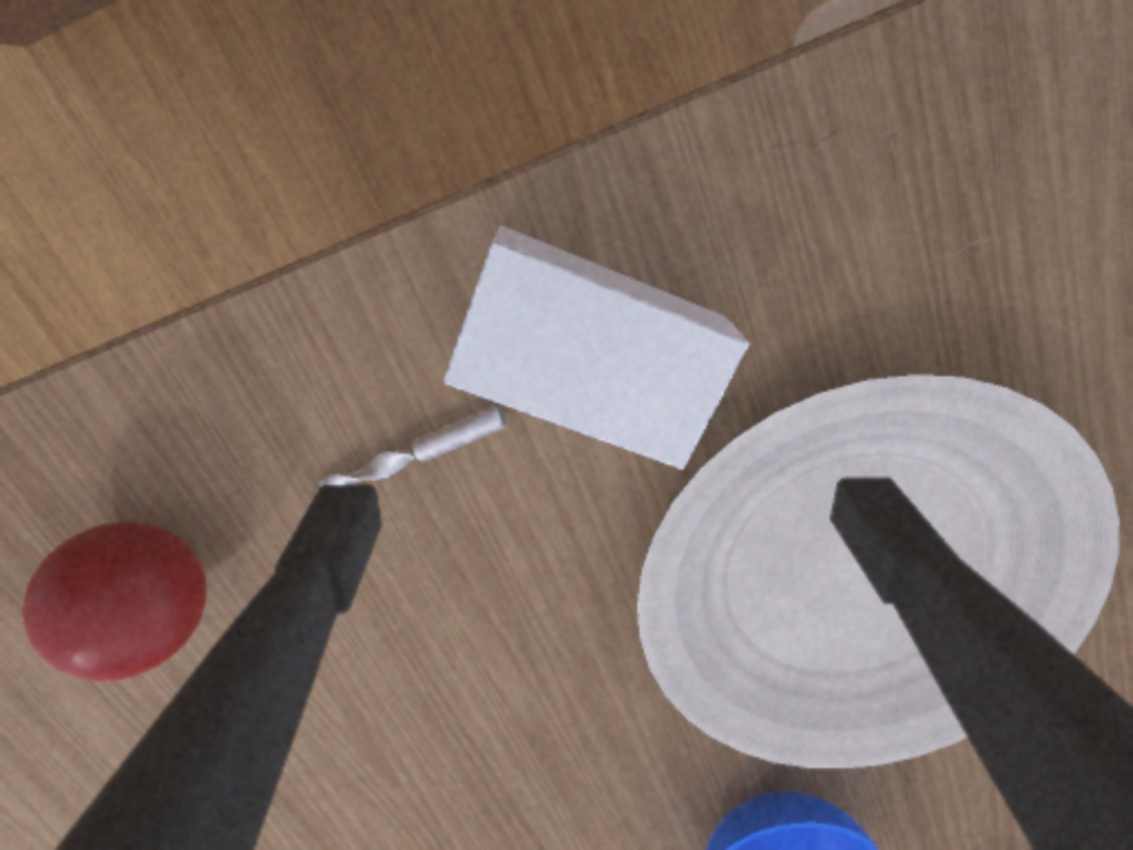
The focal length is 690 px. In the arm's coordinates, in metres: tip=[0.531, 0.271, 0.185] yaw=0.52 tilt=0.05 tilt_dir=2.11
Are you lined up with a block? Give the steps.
Block: at (594, 350)
Spot straight below the gripper: (587, 363)
Gap right in the picture ~ 0.002 m
Gap up in the picture ~ 0.003 m
Picture right, in the arm's axes = (cos(yaw), sin(yaw)) = (cos(0.52), sin(0.52)) = (0.868, 0.497)
Picture up, in the arm's axes = (-sin(yaw), cos(yaw)) = (-0.497, 0.868)
Move = gap right * picture right + gap up * picture up = 0.002 * (0.868, 0.497) + 0.003 * (-0.497, 0.868) = (0.000, 0.004) m
New position = tip + move = (0.531, 0.271) + (0.000, 0.004) = (0.531, 0.275) m
Distance to move = sqrt(0.000**2 + 0.004**2) = 0.004 m
Lined up (within 0.02 m)? 0.004 < 0.02, so yes
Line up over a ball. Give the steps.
Ball: at (113, 600)
Spot straight below the gripper: (587, 363)
Gap right in the picture ~ -0.159 m
Gap up in the picture ~ -0.076 m
Picture right, in the arm's axes = (cos(yaw), sin(yaw)) = (cos(0.52), sin(0.52)) = (0.868, 0.497)
Picture up, in the arm's axes = (-sin(yaw), cos(yaw)) = (-0.497, 0.868)
Move = gap right * picture right + gap up * picture up = -0.159 * (0.868, 0.497) + (-0.076) * (-0.497, 0.868) = (-0.100, -0.145) m
New position = tip + move = (0.531, 0.271) + (-0.100, -0.145) = (0.431, 0.126) m
Distance to move = sqrt((-0.100)**2 + (-0.145)**2) = 0.176 m
Lined up to begin with (within 0.02 m)? 0.176 >= 0.02, so no
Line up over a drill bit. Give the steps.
Drill bit: at (423, 448)
Spot straight below the gripper: (587, 363)
Gap right in the picture ~ -0.059 m
Gap up in the picture ~ -0.040 m
Picture right, in the arm's axes = (cos(yaw), sin(yaw)) = (cos(0.52), sin(0.52)) = (0.868, 0.497)
Picture up, in the arm's axes = (-sin(yaw), cos(yaw)) = (-0.497, 0.868)
Move = gap right * picture right + gap up * picture up = -0.059 * (0.868, 0.497) + (-0.040) * (-0.497, 0.868) = (-0.031, -0.064) m
New position = tip + move = (0.531, 0.271) + (-0.031, -0.064) = (0.500, 0.207) m
Distance to move = sqrt((-0.031)**2 + (-0.064)**2) = 0.071 m
Lined up to begin with (within 0.02 m)? 0.071 >= 0.02, so no
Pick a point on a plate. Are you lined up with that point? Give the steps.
Plate: at (802, 607)
Spot straight below the gripper: (587, 363)
Gap right in the picture ~ 0.093 m
Gap up in the picture ~ -0.120 m
Picture right, in the arm's axes = (cos(yaw), sin(yaw)) = (cos(0.52), sin(0.52)) = (0.868, 0.497)
Picture up, in the arm's axes = (-sin(yaw), cos(yaw)) = (-0.497, 0.868)
Move = gap right * picture right + gap up * picture up = 0.093 * (0.868, 0.497) + (-0.120) * (-0.497, 0.868) = (0.140, -0.058) m
New position = tip + move = (0.531, 0.271) + (0.140, -0.058) = (0.671, 0.213) m
Distance to move = sqrt(0.140**2 + (-0.058)**2) = 0.152 m
Lined up (within 0.02 m)? 0.152 >= 0.02, so no
